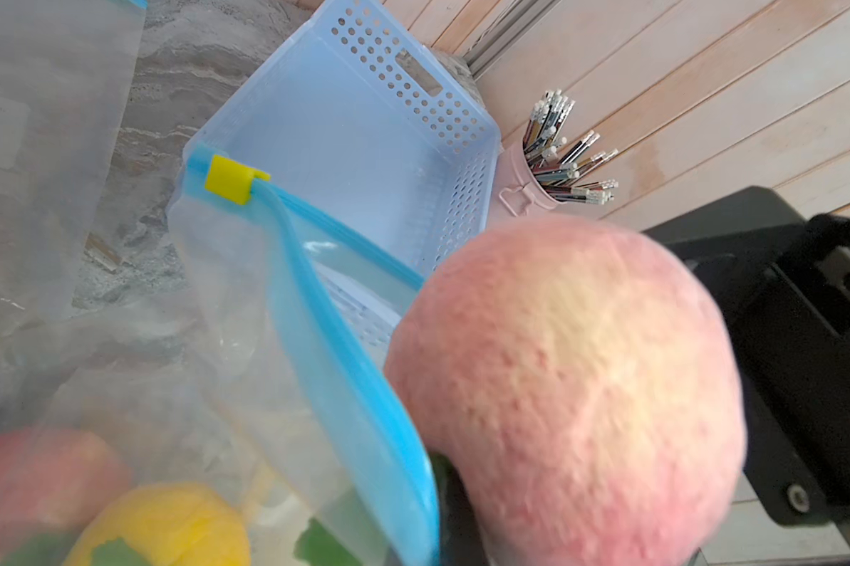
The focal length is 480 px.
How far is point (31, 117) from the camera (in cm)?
33.1
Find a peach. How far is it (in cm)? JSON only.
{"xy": [568, 413], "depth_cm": 7.5}
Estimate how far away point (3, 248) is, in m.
0.290
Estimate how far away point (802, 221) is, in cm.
13.2
